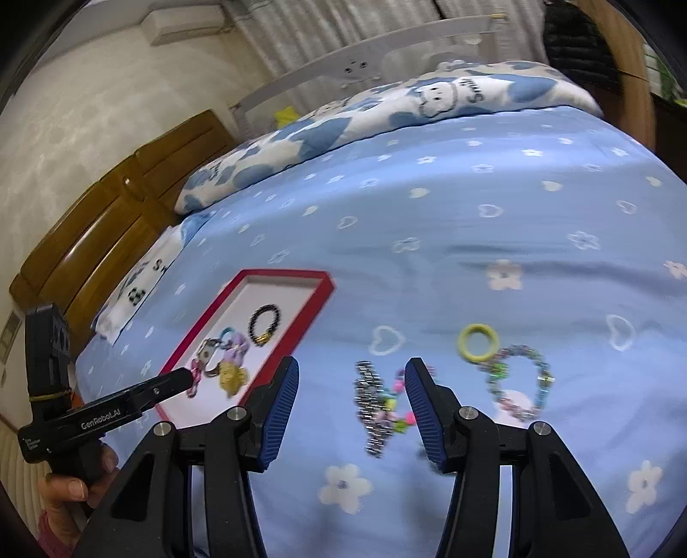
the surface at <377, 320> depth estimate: 289 mm
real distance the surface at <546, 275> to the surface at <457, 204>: 196 mm
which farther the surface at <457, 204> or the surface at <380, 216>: The surface at <380, 216>
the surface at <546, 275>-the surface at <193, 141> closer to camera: The surface at <546, 275>
